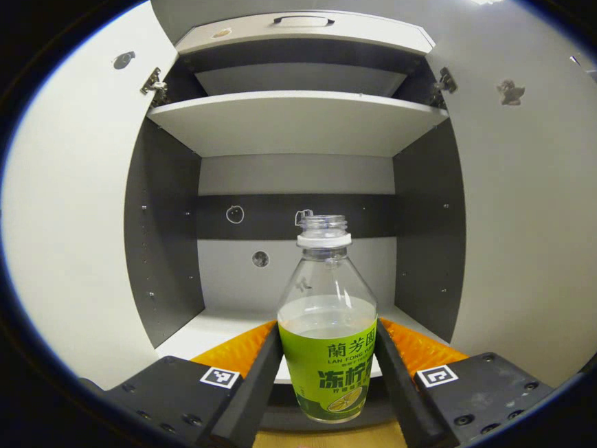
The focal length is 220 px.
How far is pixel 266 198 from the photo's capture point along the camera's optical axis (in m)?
0.503

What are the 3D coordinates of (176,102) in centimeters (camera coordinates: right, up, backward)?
(-24.7, 26.0, -31.3)

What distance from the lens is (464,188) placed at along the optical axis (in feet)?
0.794

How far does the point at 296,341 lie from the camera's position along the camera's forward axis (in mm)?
104

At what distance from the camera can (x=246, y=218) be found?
50.1 cm

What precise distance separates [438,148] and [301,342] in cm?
38.4

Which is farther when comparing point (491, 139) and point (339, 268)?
point (491, 139)

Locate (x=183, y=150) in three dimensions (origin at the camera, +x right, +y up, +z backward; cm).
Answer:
(-25.8, 17.7, -41.0)

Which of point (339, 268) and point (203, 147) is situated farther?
point (203, 147)

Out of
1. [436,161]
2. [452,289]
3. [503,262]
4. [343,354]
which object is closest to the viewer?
[343,354]

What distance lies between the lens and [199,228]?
1.646 feet

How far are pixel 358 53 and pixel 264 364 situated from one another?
20.10 inches

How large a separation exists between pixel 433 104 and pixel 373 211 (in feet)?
1.009

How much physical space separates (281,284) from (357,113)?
1.426 feet

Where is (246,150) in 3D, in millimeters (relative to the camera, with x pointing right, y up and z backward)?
(-125, 193, -481)

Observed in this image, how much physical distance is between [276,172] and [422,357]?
494 millimetres

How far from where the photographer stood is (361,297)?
107mm

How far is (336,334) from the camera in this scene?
9.6 centimetres

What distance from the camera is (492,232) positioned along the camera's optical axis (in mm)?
187

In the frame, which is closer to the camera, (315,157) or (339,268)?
(339,268)

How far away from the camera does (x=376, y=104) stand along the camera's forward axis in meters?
0.268

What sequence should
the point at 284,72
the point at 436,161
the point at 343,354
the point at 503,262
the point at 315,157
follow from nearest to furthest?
the point at 343,354
the point at 503,262
the point at 436,161
the point at 284,72
the point at 315,157

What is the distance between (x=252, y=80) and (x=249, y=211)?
35.7 cm
